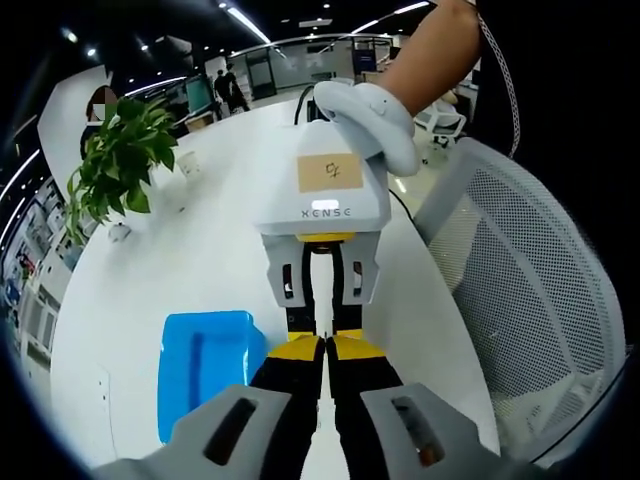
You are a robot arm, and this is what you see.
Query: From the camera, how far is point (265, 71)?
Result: 434.5cm.
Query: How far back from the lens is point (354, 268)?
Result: 15.0cm.
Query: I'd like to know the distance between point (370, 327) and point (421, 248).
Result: 13.8cm.
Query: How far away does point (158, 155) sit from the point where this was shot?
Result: 34.1cm.
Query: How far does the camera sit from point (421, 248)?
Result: 28.2cm.
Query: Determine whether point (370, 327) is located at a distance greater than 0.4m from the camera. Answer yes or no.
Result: No.
